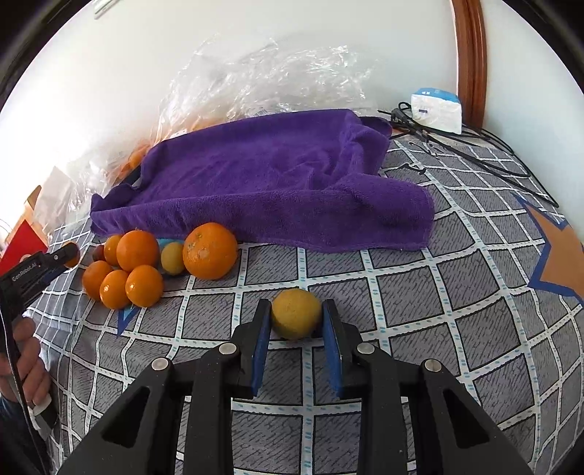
Width of the small yellow fruit at (296, 312) please.
Options: 2.4 cm | 7.2 cm | 4.1 cm
2.4 cm
In terms of depth, which comes first from the camera: the small yellow fruit at (296, 312) or the purple towel?
Options: the small yellow fruit | the purple towel
the small yellow fruit
Straight-line distance, the purple towel at (296, 178) to the small yellow fruit at (296, 312)?
Options: 10.0 cm | 14.0 cm
14.0 cm
